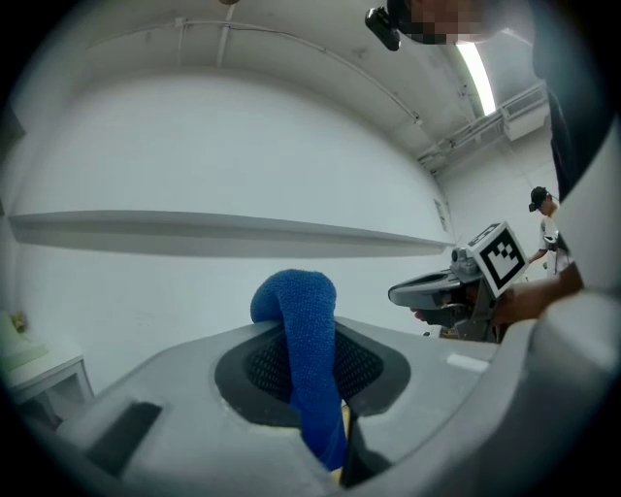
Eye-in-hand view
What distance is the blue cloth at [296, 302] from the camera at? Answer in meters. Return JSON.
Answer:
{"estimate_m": 0.073}
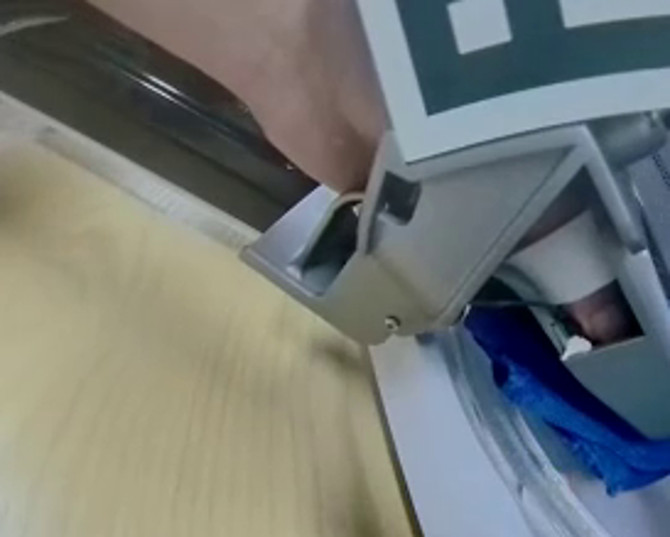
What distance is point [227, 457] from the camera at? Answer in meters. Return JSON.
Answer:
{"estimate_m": 0.126}
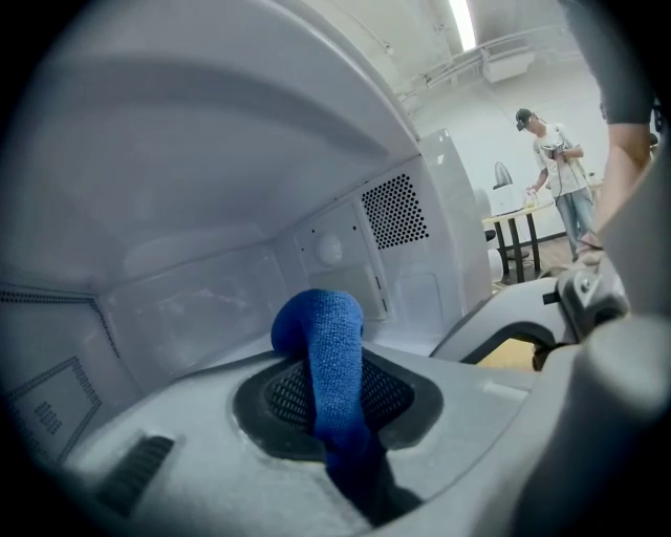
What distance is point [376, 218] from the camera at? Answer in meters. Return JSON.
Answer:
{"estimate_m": 0.141}
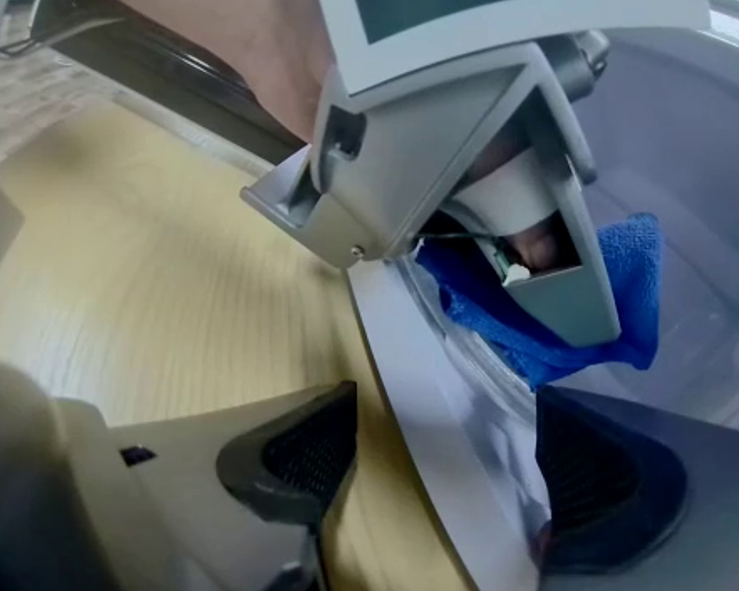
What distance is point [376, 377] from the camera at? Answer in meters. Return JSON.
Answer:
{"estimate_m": 0.148}
